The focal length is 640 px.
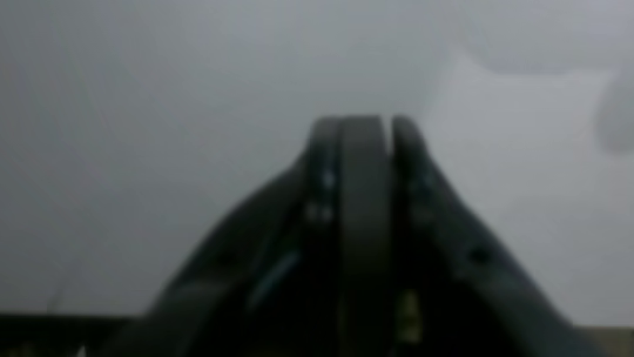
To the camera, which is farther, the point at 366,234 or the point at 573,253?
the point at 573,253

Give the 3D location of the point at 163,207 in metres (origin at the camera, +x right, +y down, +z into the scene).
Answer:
(-0.038, 0.007, 0.164)

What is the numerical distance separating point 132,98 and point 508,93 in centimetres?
9.3

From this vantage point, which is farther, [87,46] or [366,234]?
[87,46]

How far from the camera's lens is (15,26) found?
17.0 centimetres

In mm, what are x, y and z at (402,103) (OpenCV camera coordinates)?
(21, -18, 154)

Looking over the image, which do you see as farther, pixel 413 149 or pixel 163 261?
pixel 163 261

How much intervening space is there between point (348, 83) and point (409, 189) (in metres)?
0.064

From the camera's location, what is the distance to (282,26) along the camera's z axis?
0.519 feet

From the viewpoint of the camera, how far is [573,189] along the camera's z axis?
0.489 feet

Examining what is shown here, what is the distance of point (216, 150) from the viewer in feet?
0.530

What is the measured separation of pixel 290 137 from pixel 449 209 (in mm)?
71

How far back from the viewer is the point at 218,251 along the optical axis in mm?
88

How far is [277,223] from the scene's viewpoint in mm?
92

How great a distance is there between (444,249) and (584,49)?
0.287 ft

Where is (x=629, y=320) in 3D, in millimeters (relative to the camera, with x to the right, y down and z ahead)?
(75, 34, 148)

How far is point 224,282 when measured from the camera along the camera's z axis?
8.0cm

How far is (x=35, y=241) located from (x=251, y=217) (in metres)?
0.099

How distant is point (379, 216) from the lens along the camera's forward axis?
0.097 m

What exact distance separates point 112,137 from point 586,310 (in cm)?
12.5

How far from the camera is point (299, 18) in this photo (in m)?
0.157
